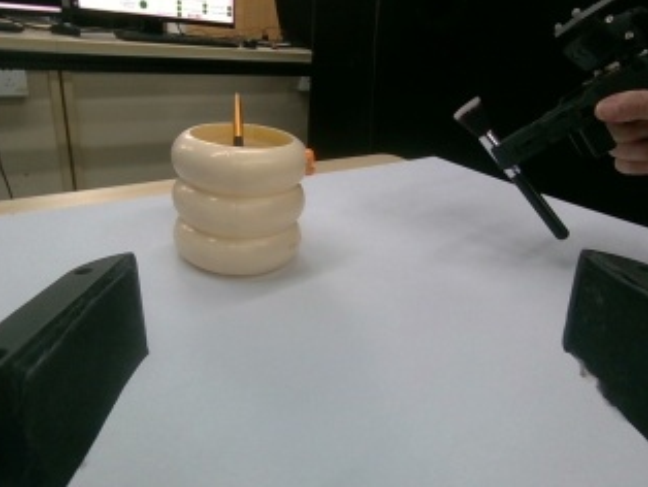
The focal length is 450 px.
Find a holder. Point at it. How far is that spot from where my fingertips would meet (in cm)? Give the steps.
Where the fingertips would meet: pixel (347, 269), depth ≈ 11.4 cm
Holder: pixel (238, 199), depth ≈ 31.4 cm
Ahead = object depth − fingertip depth = 31.4 − 11.4 = 20.0 cm
Right of the fingertips ≈ -6.0 cm
Down from the fingertips ≈ -3.6 cm
Distance = √(ahead² + right² + down²) = √(20.0² + (-6.0)² + (-3.6)²) = 21.2 cm
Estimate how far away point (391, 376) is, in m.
0.261
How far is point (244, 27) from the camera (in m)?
2.132
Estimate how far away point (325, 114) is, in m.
1.532
